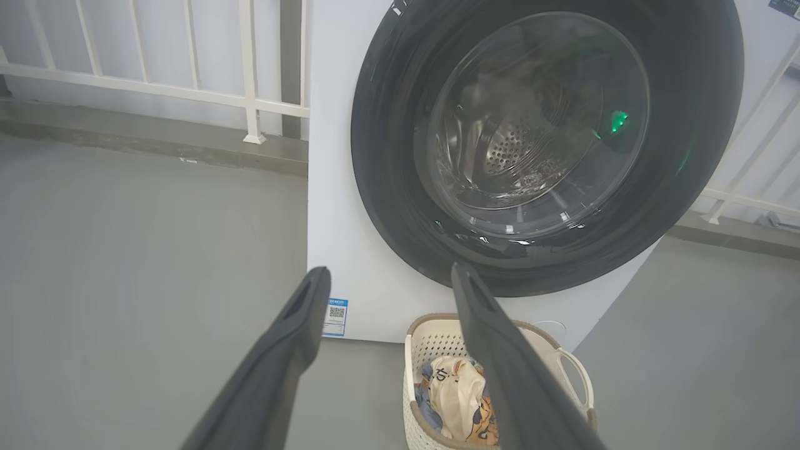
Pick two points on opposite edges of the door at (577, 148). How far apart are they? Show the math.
Real span ~ 45.9 cm
Opposite edges: (351, 148), (725, 148)
Apparent span = 725 - 351 = 374 px
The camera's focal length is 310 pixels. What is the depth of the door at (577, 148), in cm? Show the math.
Distance = focal length * real span / apparent span = 310 * 45.9 / 374 = 38.0 cm
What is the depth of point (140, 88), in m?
1.021
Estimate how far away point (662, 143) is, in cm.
39.0
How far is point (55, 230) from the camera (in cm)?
71.4
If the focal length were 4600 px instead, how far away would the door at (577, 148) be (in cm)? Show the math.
Distance = focal length * real span / apparent span = 4600 * 45.9 / 374 = 564.5 cm
